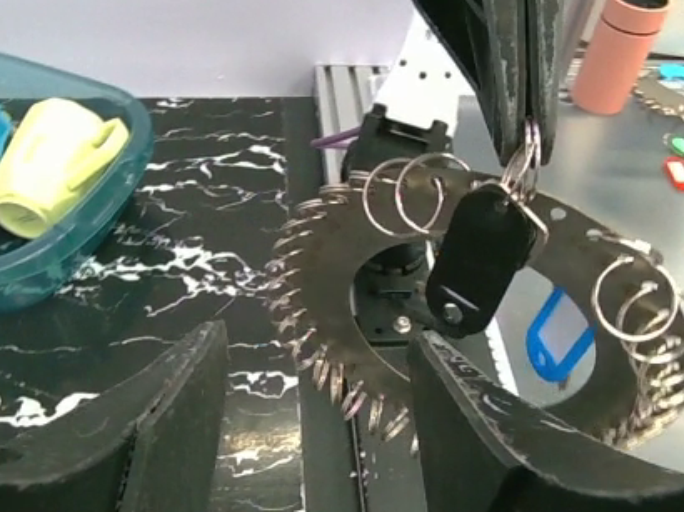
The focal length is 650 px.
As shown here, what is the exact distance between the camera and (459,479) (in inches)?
3.92

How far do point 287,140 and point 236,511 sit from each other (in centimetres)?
40.0

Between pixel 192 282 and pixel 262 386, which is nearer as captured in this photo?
pixel 262 386

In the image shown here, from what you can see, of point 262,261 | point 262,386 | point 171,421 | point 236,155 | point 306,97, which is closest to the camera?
point 171,421

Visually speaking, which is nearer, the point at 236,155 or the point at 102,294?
the point at 102,294

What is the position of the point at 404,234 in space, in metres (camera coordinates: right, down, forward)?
(0.018, -0.006, 0.192)

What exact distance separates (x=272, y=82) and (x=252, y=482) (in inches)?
20.39

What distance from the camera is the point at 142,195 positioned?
62.9 centimetres

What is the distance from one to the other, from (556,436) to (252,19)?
732 millimetres

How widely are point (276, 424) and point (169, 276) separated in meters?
0.171

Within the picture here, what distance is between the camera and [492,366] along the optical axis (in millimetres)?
524

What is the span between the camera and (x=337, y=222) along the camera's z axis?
195 millimetres

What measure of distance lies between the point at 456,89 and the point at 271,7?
34.8 cm

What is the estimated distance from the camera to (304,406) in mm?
496

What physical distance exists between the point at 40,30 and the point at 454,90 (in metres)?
0.510

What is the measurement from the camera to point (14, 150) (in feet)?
1.797

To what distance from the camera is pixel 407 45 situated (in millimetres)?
476

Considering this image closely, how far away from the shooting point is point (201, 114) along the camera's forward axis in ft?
2.370

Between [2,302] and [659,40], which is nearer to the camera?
[2,302]

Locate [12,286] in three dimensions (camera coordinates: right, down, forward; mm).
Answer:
(-263, 24, 511)

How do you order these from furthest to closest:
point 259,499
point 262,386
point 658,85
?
point 658,85, point 262,386, point 259,499

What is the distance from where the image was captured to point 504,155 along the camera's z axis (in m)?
0.171

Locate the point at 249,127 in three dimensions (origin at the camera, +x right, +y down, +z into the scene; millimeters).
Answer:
(-102, -141, 713)
